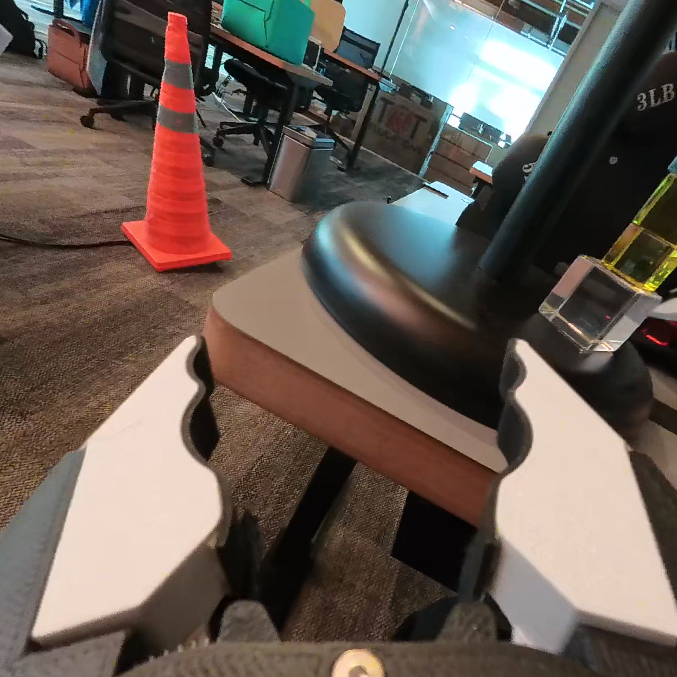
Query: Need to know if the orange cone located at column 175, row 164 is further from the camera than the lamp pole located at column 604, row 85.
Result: yes
